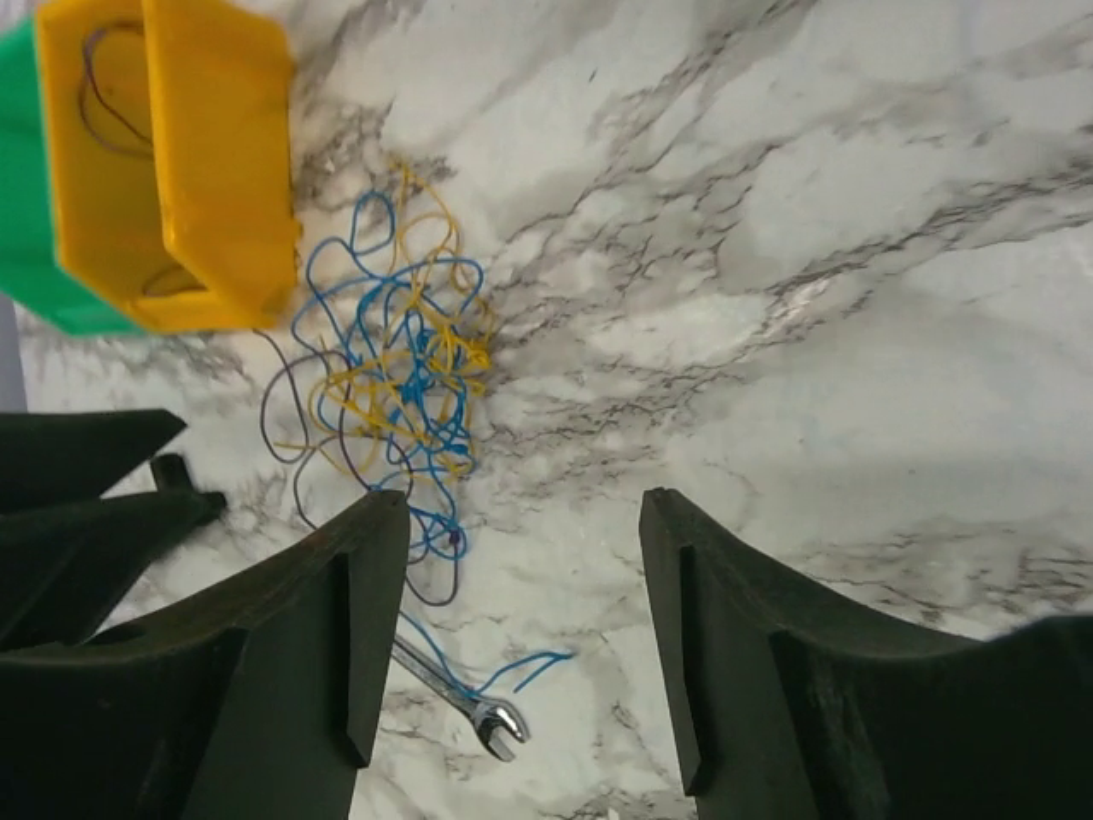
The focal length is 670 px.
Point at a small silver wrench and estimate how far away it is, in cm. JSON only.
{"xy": [490, 716], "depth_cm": 33.6}
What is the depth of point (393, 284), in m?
0.35
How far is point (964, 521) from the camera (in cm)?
21.7
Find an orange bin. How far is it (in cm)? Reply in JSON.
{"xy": [164, 93], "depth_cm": 31.2}
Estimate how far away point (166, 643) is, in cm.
6.6
